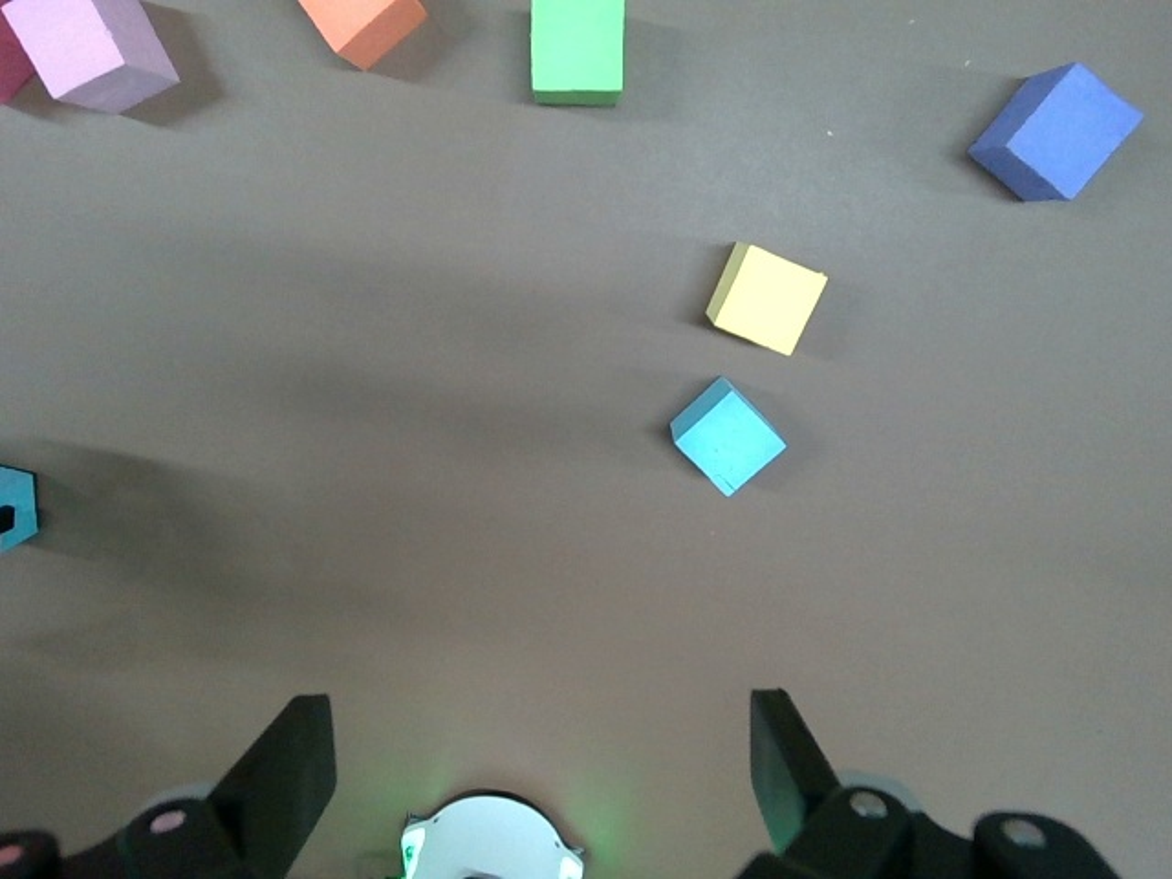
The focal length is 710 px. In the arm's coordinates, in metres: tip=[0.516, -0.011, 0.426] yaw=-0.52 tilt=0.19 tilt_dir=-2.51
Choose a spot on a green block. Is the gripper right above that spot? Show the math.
Green block: pixel (575, 41)
Where the gripper would land: (613, 362)
Offset right in the image ≈ -0.021 m
Offset up in the image ≈ 0.222 m
Image right, in the arm's axes = (cos(yaw), sin(yaw)) = (cos(-0.52), sin(-0.52)) = (0.868, -0.497)
Image up, in the arm's axes = (-sin(yaw), cos(yaw)) = (0.497, 0.868)
Move = offset right × image right + offset up × image up = -0.021 × (0.868, -0.497) + 0.222 × (0.497, 0.868) = (0.092, 0.203) m
Goal = tip + move = (0.516, -0.011) + (0.092, 0.203) = (0.608, 0.192) m
Length of the move = √(0.092² + 0.203²) = 0.223 m
Lined up (within 0.02 m)? 0.223 ≥ 0.02, so no
